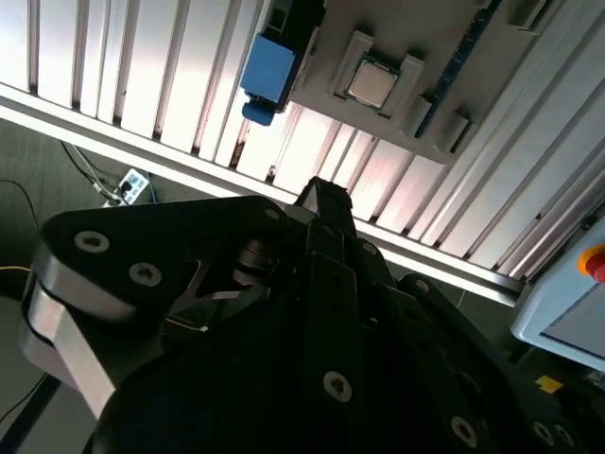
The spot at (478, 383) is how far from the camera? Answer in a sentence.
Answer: Its depth is about 9.4 cm.
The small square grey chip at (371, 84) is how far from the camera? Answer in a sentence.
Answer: Its depth is about 31.7 cm.
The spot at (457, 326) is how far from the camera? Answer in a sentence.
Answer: Its depth is about 10.6 cm.
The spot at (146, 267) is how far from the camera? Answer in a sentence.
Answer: Its depth is about 7.5 cm.
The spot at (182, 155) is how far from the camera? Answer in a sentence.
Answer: Its depth is about 38.2 cm.
